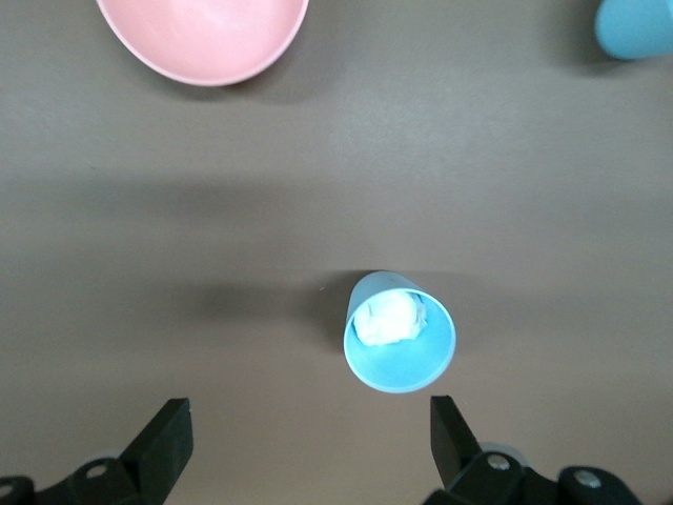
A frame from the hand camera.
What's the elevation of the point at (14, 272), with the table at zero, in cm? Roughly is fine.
0 centimetres

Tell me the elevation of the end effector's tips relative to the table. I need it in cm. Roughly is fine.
19 centimetres

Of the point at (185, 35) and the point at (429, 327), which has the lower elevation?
the point at (185, 35)

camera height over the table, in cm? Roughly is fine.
33 centimetres

